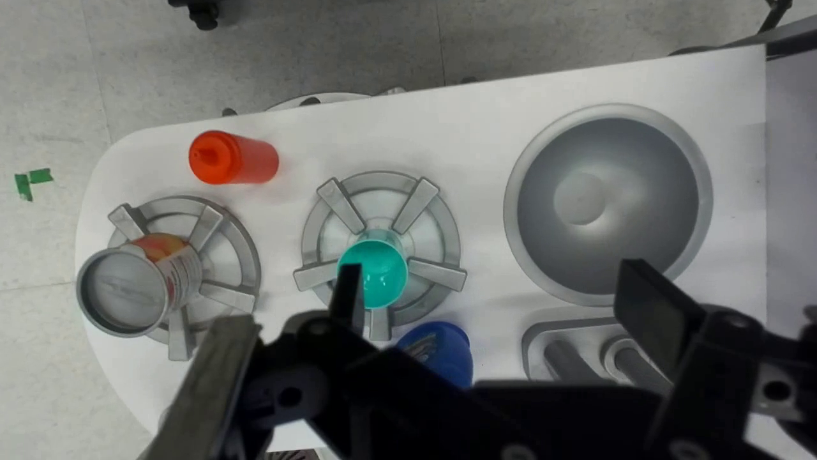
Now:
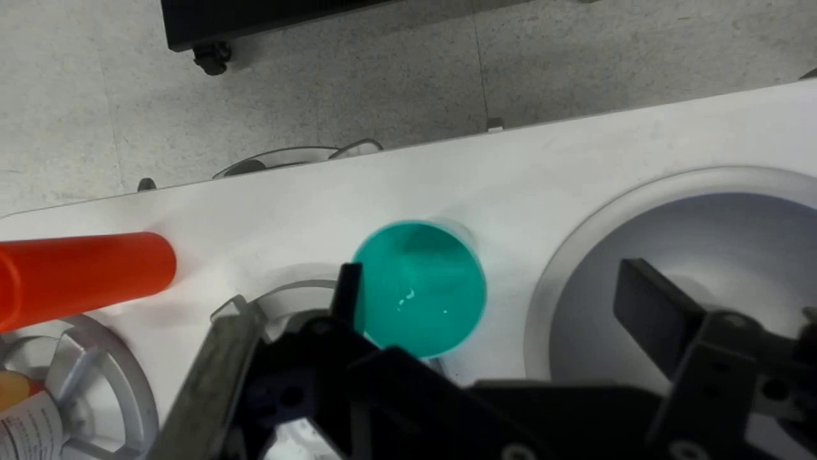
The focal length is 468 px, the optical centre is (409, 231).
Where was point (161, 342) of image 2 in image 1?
[265, 216]
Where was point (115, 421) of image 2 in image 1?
[233, 270]
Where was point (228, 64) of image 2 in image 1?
[218, 20]
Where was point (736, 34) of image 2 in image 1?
[630, 24]
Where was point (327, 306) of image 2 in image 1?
[387, 185]
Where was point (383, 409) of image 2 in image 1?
on the gripper
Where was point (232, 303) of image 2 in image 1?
[333, 180]
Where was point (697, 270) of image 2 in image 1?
[596, 166]
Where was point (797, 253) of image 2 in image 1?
[645, 153]
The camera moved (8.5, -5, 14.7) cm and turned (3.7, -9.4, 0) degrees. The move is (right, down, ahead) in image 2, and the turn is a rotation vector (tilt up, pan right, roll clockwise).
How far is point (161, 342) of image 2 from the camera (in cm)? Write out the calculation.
Match in image 1: (265, 216)
Lens distortion: small
With the camera's turn undone = (265, 216) rotated by (-3.7, 9.4, 0) degrees = (346, 246)
Shift in x = 346 - 161 = 185 px
Pixels from centre = 346 - 409 = -63 px
Depth = (focal length * move right - pixels from centre * move ahead) / shift = (468 * 8.5 - (-63) * 14.7) / 185 = (3978 - (-926.1)) / 185 = 4904.1 / 185 = 26.5 cm
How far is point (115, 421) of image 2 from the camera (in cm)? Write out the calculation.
Match in image 1: (233, 270)
Lens distortion: small
With the camera's turn undone = (233, 270) rotated by (-3.7, 9.4, 0) degrees = (315, 298)
Shift in x = 315 - 115 = 200 px
Pixels from centre = 315 - 409 = -94 px
Depth = (focal length * move right - pixels from centre * move ahead) / shift = (468 * 8.5 - (-94) * 14.7) / 200 = (3978 - (-1381.8)) / 200 = 5359.8 / 200 = 26.8 cm
